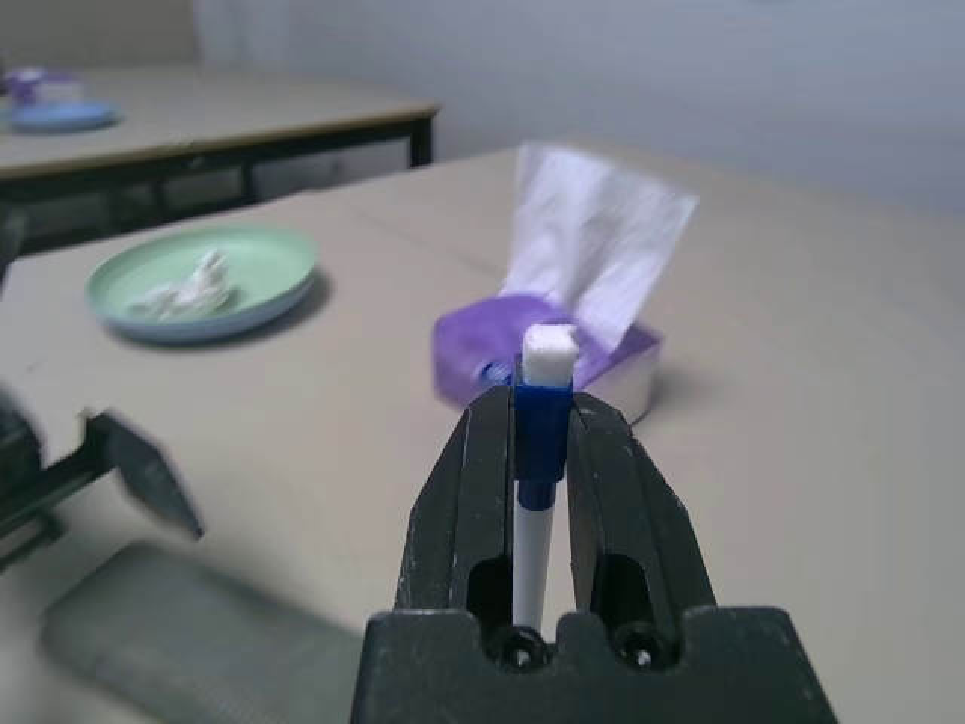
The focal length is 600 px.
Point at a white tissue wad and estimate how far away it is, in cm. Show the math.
Position in the image: (597, 225)
Opposite edges: (516, 205), (657, 276)
Size in the image = √((657 - 516)² + (276 - 205)²) = 158 px
Actual size ≈ 10.1 cm
Distance = focal length · actual size / size in the image = 600 · 10.1 / 158 = 38.4 cm
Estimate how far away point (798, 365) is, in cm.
49.9
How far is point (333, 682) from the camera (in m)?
0.227
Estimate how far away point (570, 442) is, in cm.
11.4
